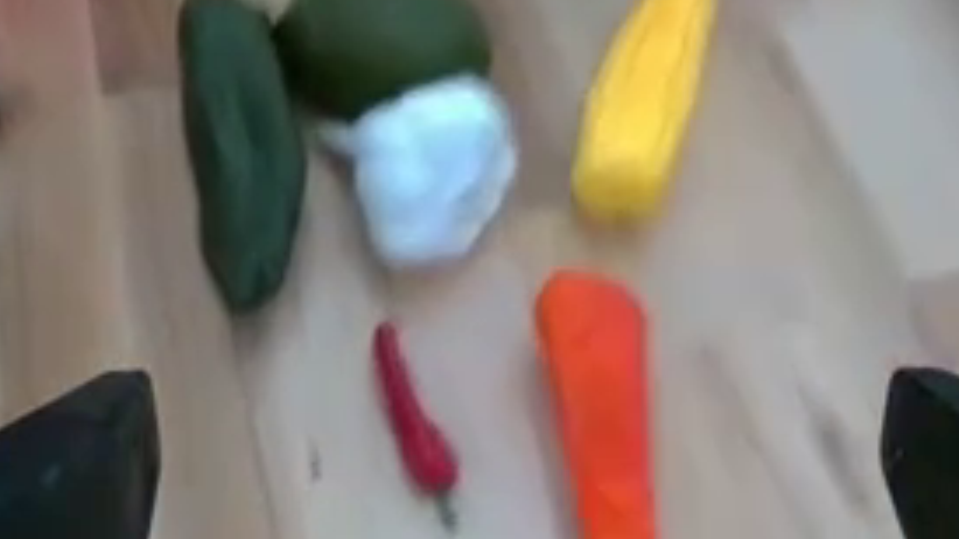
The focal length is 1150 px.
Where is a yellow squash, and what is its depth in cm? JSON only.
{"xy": [649, 85], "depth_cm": 39.1}
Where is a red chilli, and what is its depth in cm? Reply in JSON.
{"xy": [414, 421], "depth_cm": 35.4}
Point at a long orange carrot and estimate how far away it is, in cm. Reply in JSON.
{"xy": [600, 505], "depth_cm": 32.8}
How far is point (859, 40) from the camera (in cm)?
45.1
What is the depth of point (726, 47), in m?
0.45
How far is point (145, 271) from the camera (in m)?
0.39
